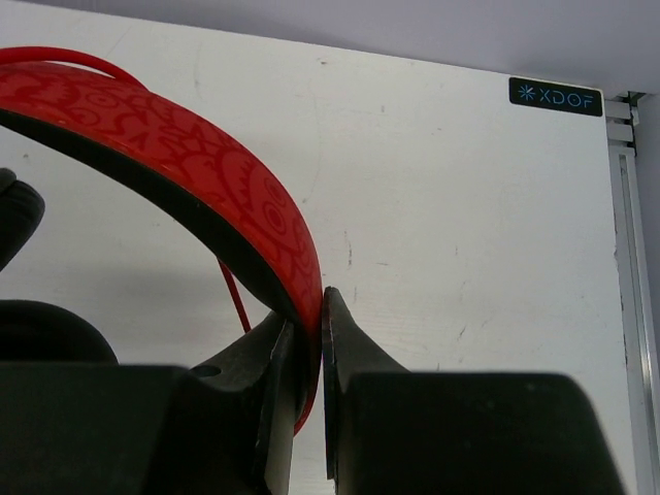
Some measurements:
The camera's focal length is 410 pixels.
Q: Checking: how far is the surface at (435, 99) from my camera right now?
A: 17.0 in.
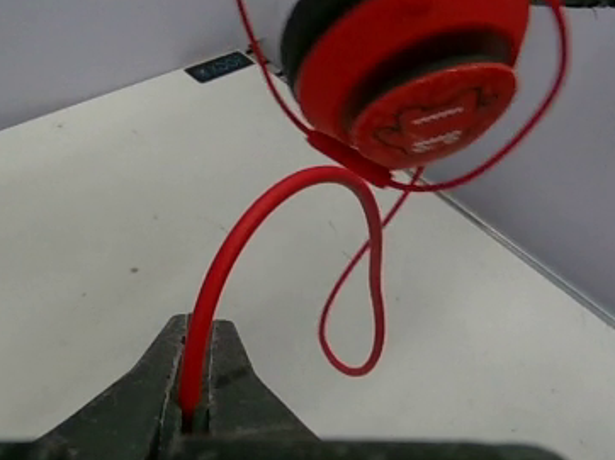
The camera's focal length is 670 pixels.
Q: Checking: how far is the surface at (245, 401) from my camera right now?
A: 3.7 in.
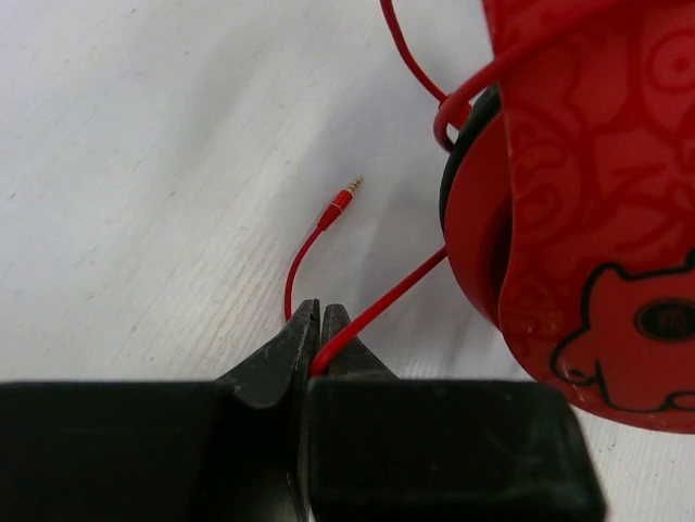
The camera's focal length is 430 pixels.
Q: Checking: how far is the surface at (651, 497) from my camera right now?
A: 8.5 in.
